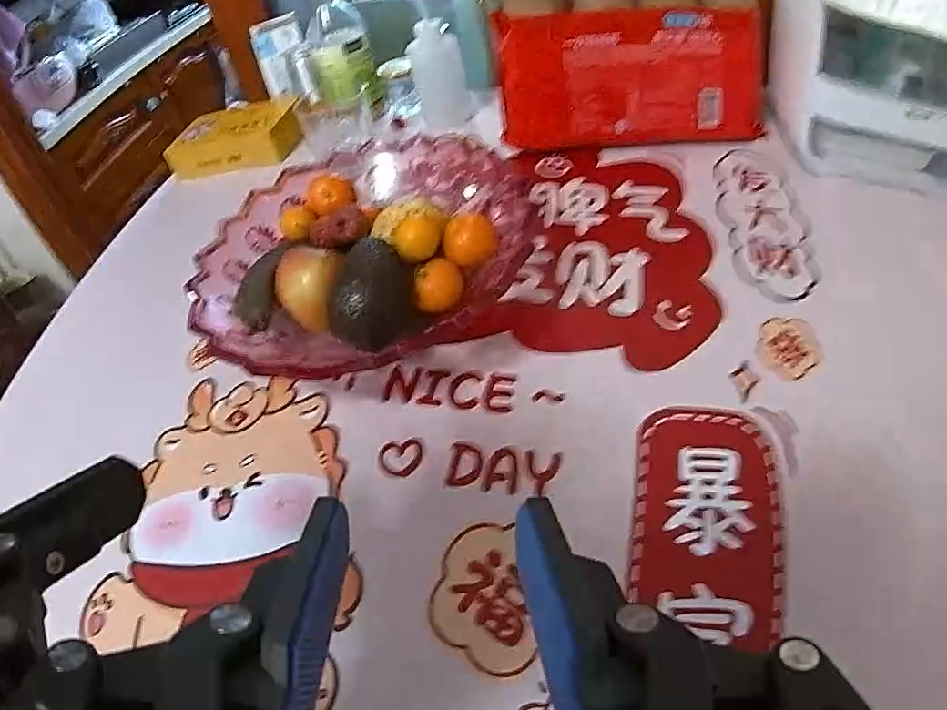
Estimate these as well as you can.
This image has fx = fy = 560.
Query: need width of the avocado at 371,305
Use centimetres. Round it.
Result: 6 centimetres.
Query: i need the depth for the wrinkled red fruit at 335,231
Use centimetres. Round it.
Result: 42 centimetres.
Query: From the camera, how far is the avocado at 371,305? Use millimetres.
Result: 364 millimetres.
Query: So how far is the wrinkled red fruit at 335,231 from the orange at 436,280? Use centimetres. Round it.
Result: 9 centimetres.
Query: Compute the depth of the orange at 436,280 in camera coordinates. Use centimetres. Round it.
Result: 39 centimetres.
